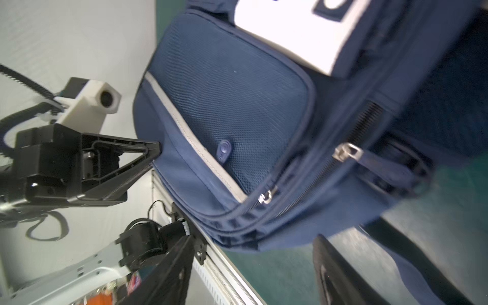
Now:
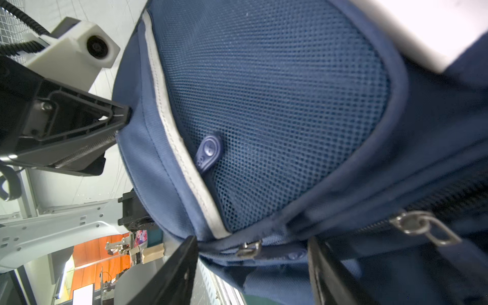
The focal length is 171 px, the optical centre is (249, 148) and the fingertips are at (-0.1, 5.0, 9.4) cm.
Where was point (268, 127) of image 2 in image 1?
[258, 126]
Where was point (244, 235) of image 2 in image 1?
[257, 190]
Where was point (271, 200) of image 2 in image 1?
[267, 166]
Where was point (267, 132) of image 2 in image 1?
[258, 128]
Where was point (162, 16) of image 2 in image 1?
[165, 75]
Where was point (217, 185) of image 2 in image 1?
[233, 169]
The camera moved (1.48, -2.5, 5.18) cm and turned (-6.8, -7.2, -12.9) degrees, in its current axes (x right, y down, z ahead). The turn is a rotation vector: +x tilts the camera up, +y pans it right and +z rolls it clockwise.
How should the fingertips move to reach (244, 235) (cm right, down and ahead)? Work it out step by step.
In image 1: (257, 190)
Lens distortion: small
With the camera's turn undone = (257, 190) rotated by (6.8, 7.2, 12.9) degrees = (271, 173)
Disparity in y = 173 - 235 = -62 px
Pixels from centre = 173 - 148 = 25 px
Depth = (focal length * move down - pixels from centre * move ahead) / disparity = (171 * (-2.5) - 25 * 5.18) / (-62) = (-427.5 - 129.5) / (-62) = -557 / (-62) = 9.0 cm
Right of the camera ~ -0.3 cm
Down from the camera ~ 4.3 cm
From the fingertips = (right, down, depth) - fingertips = (-0.3, 4.3, 9.0) - (-0.1, 5.0, 9.4) = (-0.2, -0.7, -0.4) cm
Between the fingers? yes
